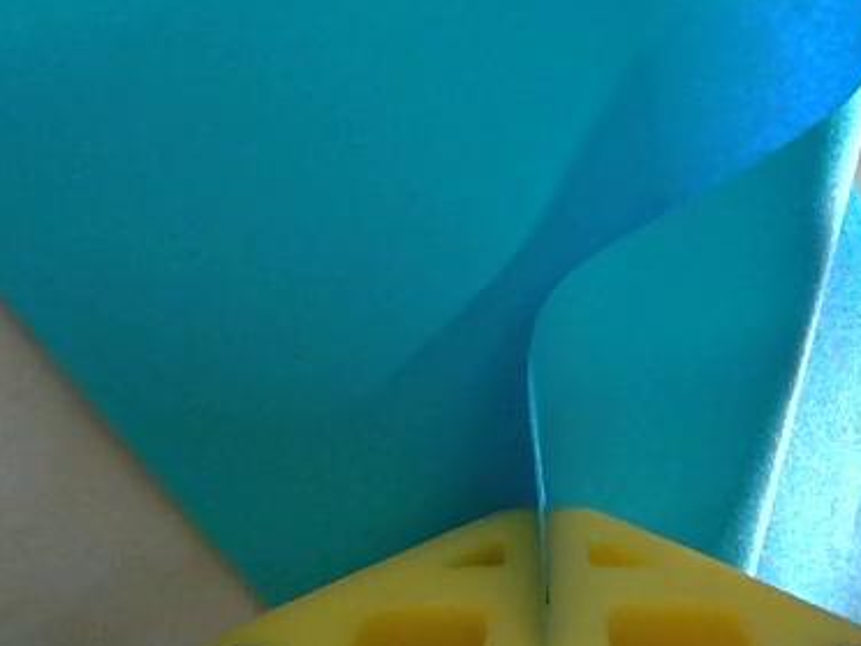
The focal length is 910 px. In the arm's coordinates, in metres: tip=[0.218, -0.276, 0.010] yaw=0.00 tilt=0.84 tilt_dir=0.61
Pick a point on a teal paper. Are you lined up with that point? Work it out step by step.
Teal paper: at (308, 17)
Going straight down, the gripper lands at: (524, 546)
Offset right in the picture ≈ -0.026 m
Offset up in the picture ≈ 0.052 m
Picture right, in the arm's axes = (cos(yaw), sin(yaw)) = (cos(0.00), sin(0.00)) = (1.000, 0.000)
Picture up, in the arm's axes = (-sin(yaw), cos(yaw)) = (0.000, 1.000)
Move = offset right × picture right + offset up × picture up = -0.026 × (1.000, 0.000) + 0.052 × (0.000, 1.000) = (-0.026, 0.052) m
Goal = tip + move = (0.218, -0.276) + (-0.026, 0.052) = (0.192, -0.224) m
Distance to move = √((-0.026)² + 0.052²) = 0.058 m
Lined up (within 0.02 m)? 0.058 ≥ 0.02, so no
